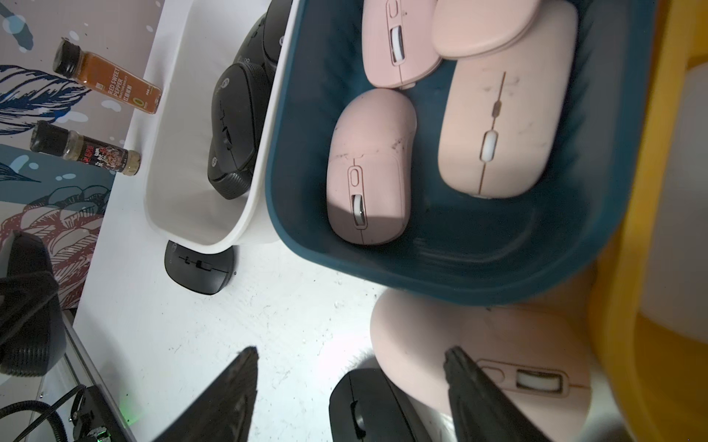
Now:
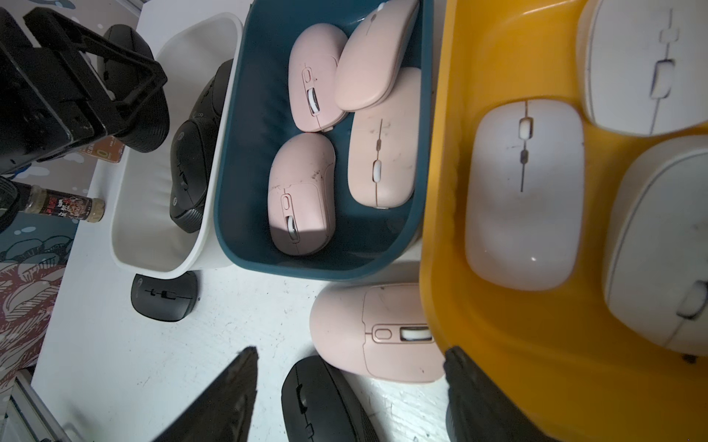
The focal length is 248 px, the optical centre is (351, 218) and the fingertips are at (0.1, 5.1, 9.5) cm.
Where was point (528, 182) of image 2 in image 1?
out of view
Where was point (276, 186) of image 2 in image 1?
[343, 155]
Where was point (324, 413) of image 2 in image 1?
out of view
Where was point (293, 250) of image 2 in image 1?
[356, 237]
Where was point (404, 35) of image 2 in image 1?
out of view
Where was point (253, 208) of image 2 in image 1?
[309, 179]
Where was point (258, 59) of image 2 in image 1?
out of view
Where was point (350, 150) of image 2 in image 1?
[447, 114]
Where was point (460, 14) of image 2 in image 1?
out of view
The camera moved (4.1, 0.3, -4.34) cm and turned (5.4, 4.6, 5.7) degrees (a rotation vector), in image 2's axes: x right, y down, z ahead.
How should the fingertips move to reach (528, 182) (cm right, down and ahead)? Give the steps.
Same point in image 1: out of view, so can't triangulate
Depth by eye ≈ 14.1 cm
Right of the camera ≈ 10.1 cm
Down from the camera ≈ -1.9 cm
From the fingertips = (right, down, depth) − fingertips = (10.1, -1.9, 14.1) − (0.1, 5.1, 9.5) = (10.0, -7.0, 4.6) cm
Between the fingers? no
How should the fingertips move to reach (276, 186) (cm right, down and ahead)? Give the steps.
Same point in image 1: (343, 155)
Lens distortion: small
With the camera's turn undone = (343, 155) rotated by (-5.4, -4.6, -5.7) degrees = (318, 181)
Shift in x = 318 − 276 = 42 px
Pixels from centre = 318 − 351 = -33 px
Depth = (focal length × move right − pixels from centre × move ahead) / shift = (248 × 4.1 − (-33) × (-4.34)) / 42 = (1016.8 − 143.22) / 42 = 873.58 / 42 = 20.8 cm
Right of the camera ≈ -6.3 cm
Down from the camera ≈ -2.5 cm
From the fingertips = (right, down, depth) − fingertips = (-6.3, -2.5, 20.8) − (0.1, 5.1, 9.5) = (-6.4, -7.6, 11.3) cm
Between the fingers? no
